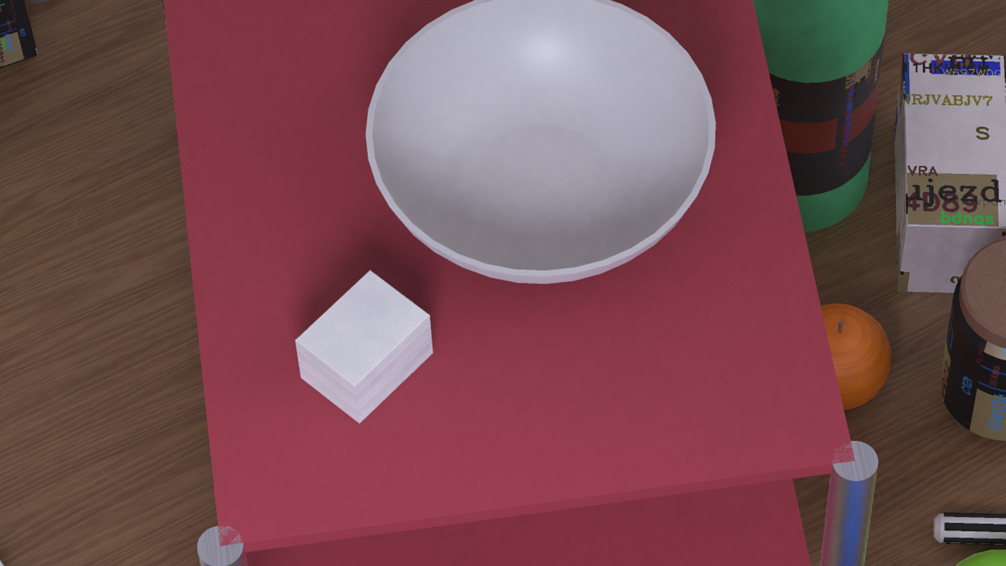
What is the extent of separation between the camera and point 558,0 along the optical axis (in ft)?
5.132

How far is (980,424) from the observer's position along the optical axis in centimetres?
193.1

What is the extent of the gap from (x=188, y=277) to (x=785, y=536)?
0.492m

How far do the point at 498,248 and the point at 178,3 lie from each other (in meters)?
0.214

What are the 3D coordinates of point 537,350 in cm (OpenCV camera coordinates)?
(1.5, 3.0, 151.3)

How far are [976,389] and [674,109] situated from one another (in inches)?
16.69

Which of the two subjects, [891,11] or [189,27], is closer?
[189,27]

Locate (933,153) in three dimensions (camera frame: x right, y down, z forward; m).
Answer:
(0.253, -0.076, 1.966)

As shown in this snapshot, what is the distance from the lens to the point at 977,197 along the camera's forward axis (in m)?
1.949

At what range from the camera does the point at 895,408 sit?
195.9cm

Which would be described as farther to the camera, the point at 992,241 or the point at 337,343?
the point at 992,241

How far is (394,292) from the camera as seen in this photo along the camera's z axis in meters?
1.492

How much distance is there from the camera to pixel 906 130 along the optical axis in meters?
1.976

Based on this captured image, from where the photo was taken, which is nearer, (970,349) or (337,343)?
(337,343)

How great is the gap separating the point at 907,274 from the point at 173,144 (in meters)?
0.460

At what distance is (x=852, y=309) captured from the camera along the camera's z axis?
1.935 meters

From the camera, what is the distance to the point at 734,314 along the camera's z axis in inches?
59.87
